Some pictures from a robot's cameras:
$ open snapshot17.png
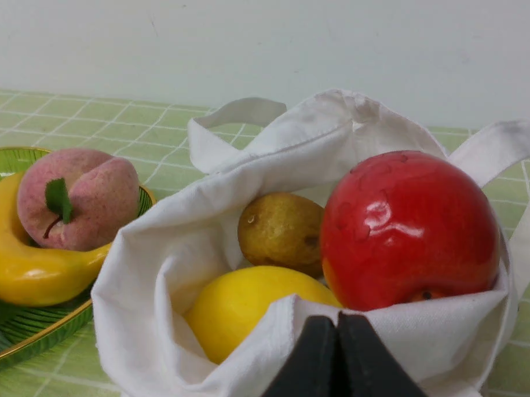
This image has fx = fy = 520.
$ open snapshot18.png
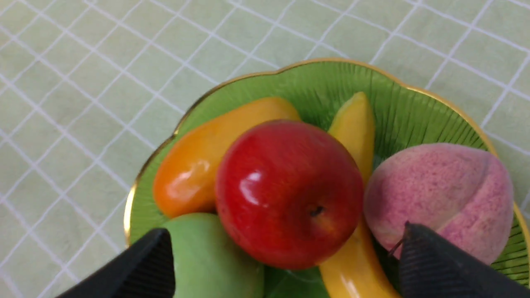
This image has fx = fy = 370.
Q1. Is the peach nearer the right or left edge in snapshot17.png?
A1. Left

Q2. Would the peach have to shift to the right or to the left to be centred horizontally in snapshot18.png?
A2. Left

